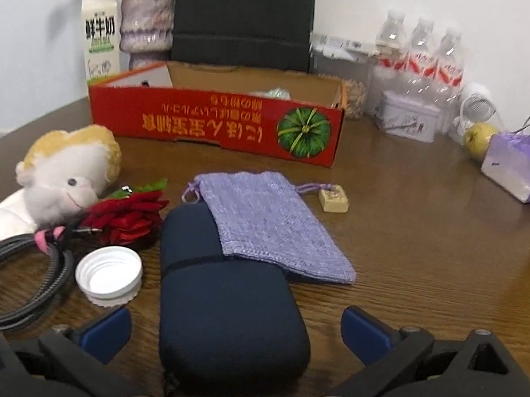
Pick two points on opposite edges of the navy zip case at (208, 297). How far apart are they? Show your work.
Physical size ≈ 6.8 cm
Edges: (160, 296), (293, 299)
Apparent size = sqrt((293 - 160)^2 + (299 - 296)^2) = 133 px
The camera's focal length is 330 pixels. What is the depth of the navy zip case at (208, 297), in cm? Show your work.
Depth = focal length * physical size / apparent size = 330 * 6.8 / 133 = 16.9 cm
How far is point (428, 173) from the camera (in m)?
0.373
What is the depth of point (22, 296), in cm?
17.8
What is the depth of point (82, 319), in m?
0.170
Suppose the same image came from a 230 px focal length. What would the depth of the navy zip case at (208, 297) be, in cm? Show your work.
Depth = focal length * physical size / apparent size = 230 * 6.8 / 133 = 11.8 cm
